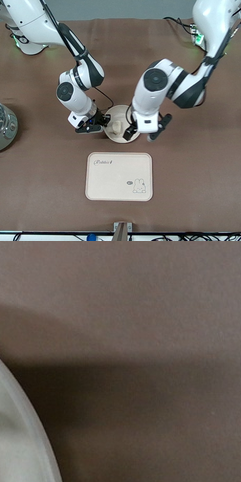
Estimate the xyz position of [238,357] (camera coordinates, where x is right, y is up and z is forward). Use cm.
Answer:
(4.4, 0.1, 15.6)

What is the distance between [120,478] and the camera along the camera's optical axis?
0.170 m

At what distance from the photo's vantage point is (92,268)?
16.8 cm

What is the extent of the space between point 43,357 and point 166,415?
58 mm

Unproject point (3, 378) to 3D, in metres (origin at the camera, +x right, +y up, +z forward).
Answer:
(-0.046, -0.007, 0.158)

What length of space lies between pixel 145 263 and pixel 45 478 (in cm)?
9.2

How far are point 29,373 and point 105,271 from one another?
0.055 metres

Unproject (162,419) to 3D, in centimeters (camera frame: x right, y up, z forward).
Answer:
(1.6, -2.4, 16.5)

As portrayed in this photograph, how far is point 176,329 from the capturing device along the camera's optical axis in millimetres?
161

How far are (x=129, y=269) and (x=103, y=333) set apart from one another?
1.09 inches

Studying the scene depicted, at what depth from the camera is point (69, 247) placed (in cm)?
17.0

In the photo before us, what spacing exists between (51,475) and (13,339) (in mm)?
63

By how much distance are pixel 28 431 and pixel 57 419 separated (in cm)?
1.9

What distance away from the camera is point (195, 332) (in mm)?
160

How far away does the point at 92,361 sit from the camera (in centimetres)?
17.0

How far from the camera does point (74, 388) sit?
0.172 meters

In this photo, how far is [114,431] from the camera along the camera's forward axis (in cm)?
17.0

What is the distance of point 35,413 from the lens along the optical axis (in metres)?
0.160
